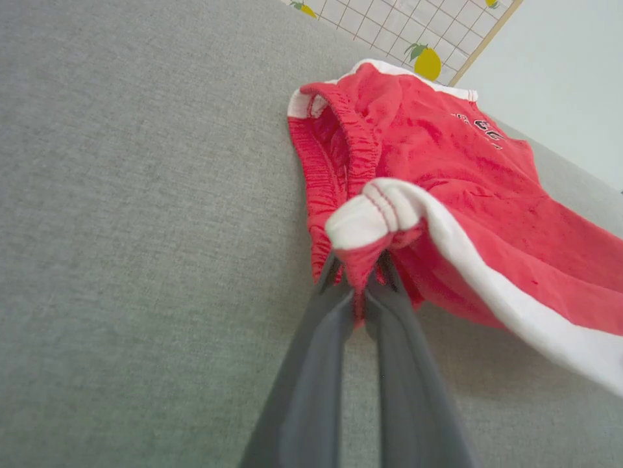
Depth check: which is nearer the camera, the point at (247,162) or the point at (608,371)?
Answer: Of the point at (247,162) and the point at (608,371), the shallower in depth is the point at (608,371).
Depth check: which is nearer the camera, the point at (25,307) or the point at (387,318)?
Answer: Of the point at (25,307) and the point at (387,318), the shallower in depth is the point at (387,318).
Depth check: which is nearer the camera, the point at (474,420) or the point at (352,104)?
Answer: Of the point at (474,420) and the point at (352,104), the shallower in depth is the point at (474,420).
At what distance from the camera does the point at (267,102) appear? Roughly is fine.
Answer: The scene depth at the point at (267,102) is 0.21 meters.
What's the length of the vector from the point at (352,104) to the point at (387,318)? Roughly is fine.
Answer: A string stretched from the point at (352,104) to the point at (387,318) would measure 0.15 meters.
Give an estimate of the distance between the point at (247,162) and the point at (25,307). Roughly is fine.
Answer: Measured in 3D, the distance from the point at (247,162) to the point at (25,307) is 0.11 meters.
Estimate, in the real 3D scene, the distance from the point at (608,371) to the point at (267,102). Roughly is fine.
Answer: From the point at (608,371) to the point at (267,102) it is 0.22 meters.
